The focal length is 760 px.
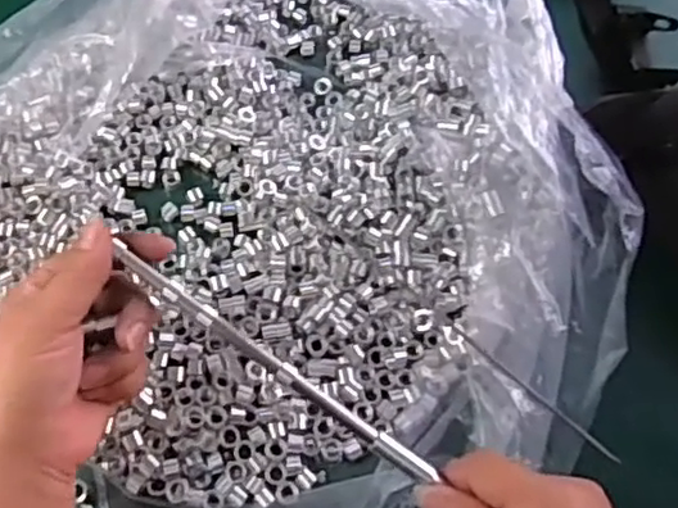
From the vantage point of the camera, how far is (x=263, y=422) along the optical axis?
451 millimetres

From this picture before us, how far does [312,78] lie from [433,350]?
0.216m

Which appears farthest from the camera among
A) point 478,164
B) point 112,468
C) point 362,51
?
point 362,51

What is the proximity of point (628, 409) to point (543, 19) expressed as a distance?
0.245 meters

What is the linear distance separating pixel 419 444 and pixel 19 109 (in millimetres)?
332

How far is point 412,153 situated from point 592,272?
12.9cm

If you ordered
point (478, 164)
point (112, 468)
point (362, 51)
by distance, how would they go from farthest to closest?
point (362, 51)
point (478, 164)
point (112, 468)

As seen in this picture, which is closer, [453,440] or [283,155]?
[453,440]

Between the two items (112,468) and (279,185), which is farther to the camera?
(279,185)

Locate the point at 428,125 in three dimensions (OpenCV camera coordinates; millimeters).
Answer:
(59, -89, 518)

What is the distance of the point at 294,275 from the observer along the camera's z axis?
48.2 cm

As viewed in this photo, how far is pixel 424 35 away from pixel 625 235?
0.674 feet

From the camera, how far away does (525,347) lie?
467 mm

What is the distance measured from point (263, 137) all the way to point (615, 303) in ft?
0.782

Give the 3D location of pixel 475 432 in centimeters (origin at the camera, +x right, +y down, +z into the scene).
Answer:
(7.4, 9.6, 45.5)

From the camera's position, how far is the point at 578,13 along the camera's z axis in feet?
1.985

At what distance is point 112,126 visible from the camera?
514mm

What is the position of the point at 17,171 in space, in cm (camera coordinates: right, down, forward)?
(-21.4, -5.5, 48.5)

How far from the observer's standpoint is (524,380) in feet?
1.512

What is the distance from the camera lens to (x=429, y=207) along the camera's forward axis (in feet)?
1.647

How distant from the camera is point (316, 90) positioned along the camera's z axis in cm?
55.0

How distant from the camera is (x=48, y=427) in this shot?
0.351 m
